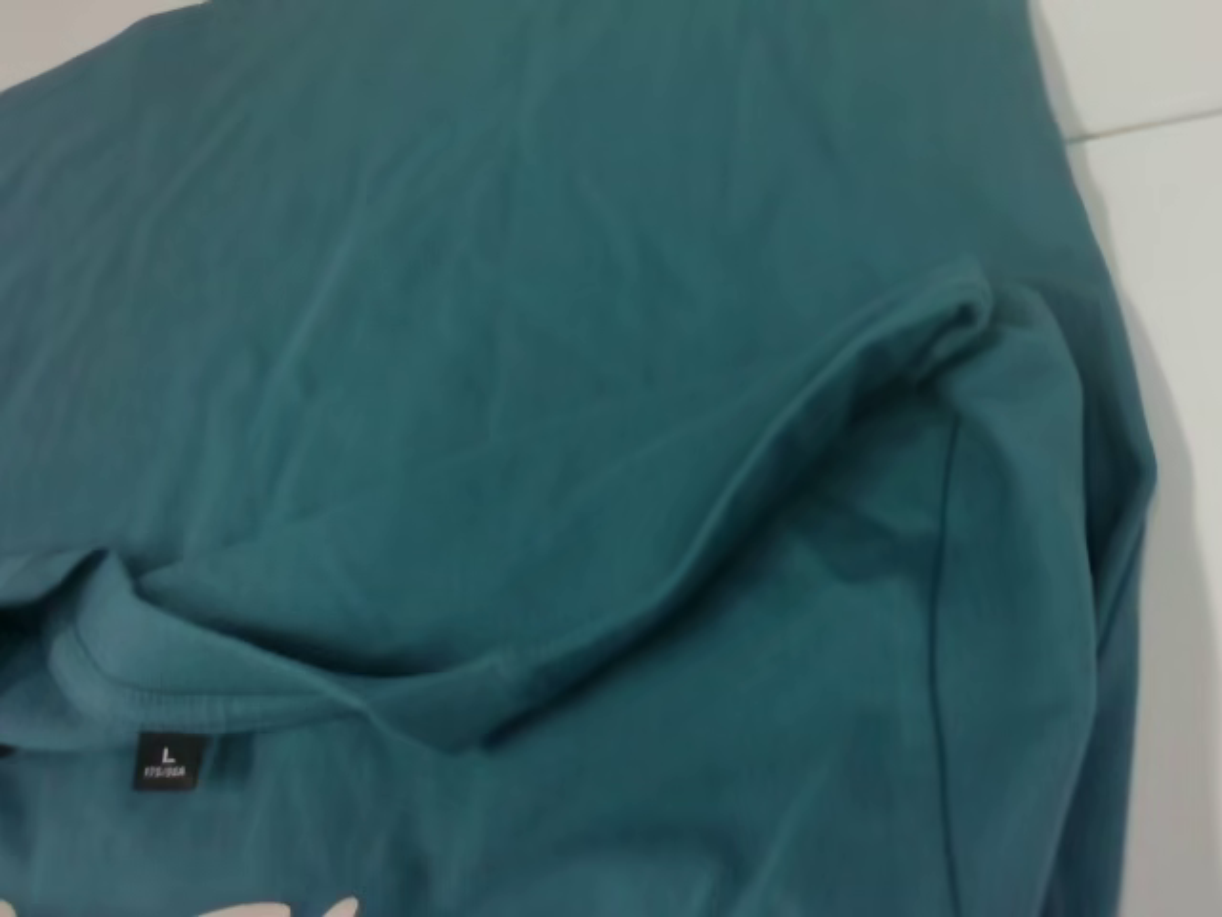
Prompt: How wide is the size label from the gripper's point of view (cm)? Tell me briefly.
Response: Close to 1.4 centimetres.

